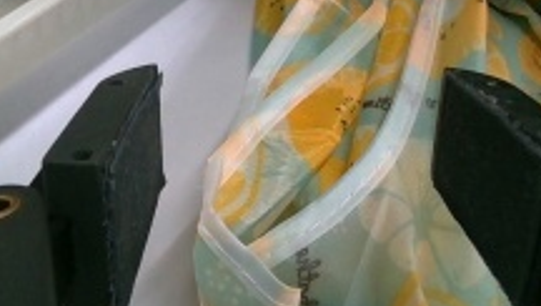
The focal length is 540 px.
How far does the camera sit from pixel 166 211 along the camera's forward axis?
0.547ft

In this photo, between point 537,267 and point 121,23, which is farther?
point 121,23

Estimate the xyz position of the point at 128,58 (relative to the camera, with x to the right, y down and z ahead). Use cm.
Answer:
(-4.9, -3.2, 18.2)

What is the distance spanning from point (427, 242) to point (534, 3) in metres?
0.229

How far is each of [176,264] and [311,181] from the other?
50 millimetres

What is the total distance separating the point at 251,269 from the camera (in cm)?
12.1

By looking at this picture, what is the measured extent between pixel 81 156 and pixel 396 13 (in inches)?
5.08

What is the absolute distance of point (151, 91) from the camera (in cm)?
9.1

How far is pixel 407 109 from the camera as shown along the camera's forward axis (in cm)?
14.5

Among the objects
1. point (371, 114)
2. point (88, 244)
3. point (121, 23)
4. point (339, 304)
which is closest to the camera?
point (88, 244)

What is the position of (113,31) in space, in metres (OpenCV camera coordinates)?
(-0.055, -0.042, 0.184)

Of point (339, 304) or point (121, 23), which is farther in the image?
point (121, 23)

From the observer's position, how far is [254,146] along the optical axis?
0.143m

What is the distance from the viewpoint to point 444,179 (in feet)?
0.362

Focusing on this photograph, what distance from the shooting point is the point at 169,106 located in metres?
0.182

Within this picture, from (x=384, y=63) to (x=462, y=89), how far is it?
67 millimetres

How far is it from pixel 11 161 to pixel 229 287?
7.5 cm

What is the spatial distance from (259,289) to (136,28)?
10.9cm

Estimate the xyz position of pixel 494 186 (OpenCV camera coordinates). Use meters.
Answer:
(0.035, 0.005, 0.088)

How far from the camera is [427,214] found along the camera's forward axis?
0.132 metres

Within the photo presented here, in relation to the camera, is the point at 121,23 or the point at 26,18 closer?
the point at 26,18

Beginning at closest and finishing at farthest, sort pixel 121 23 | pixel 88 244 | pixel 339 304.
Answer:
pixel 88 244 → pixel 339 304 → pixel 121 23

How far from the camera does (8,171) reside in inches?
5.91
